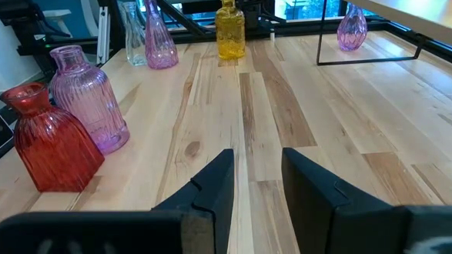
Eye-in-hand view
Sorting the image centre and the ribbed pink vase at (80, 88) by x ascending, which comes first, the object or the centre? Answer: the object
To move the ribbed pink vase at (80, 88) farther from the frame's centre, would a left or right pan of the camera help? Answer: right
If you push the red vase at (59, 154) sideways from its right side, as seen from the camera, does it move away from the gripper or toward the gripper? Answer: away from the gripper
